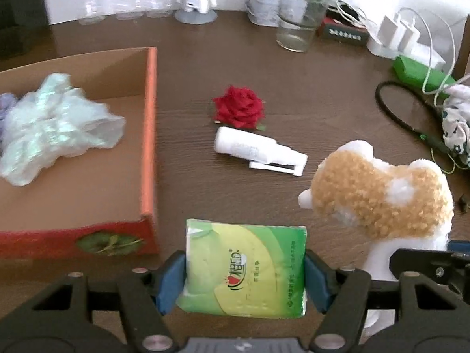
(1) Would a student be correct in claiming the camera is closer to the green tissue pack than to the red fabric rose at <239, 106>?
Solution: Yes
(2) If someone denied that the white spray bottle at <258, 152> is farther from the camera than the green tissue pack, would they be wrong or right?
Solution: Wrong
